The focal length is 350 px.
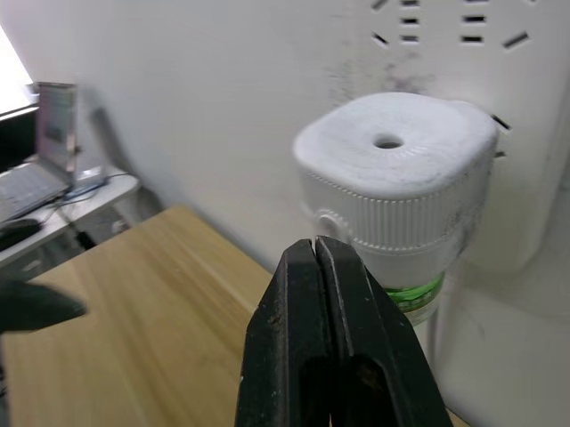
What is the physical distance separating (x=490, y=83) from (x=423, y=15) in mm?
35

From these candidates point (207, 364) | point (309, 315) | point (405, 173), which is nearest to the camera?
point (309, 315)

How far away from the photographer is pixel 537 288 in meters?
0.169

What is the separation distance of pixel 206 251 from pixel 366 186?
458 millimetres

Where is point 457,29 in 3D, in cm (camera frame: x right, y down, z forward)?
(5.9, -6.3, 11.8)

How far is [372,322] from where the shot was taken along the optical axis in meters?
0.063

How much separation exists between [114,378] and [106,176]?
63.9 cm

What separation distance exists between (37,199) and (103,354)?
2.004 ft

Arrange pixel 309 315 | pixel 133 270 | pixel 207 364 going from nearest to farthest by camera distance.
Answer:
1. pixel 309 315
2. pixel 207 364
3. pixel 133 270

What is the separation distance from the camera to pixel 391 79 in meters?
0.148

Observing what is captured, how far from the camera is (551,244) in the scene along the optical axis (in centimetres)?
15.0

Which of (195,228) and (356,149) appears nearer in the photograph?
(356,149)

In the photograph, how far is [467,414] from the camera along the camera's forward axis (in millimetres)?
273

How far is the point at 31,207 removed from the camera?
32.17 inches

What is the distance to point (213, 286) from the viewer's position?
18.29 inches

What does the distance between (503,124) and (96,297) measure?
511mm

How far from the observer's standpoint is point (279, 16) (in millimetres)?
224

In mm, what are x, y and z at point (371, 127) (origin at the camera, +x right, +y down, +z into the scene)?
(29, -28, 114)

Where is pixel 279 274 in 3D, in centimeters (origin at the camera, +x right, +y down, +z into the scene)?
(-0.1, 1.4, 8.0)

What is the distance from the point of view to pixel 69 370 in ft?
1.280

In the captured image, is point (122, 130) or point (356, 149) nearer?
point (356, 149)

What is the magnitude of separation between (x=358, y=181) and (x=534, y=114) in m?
0.067
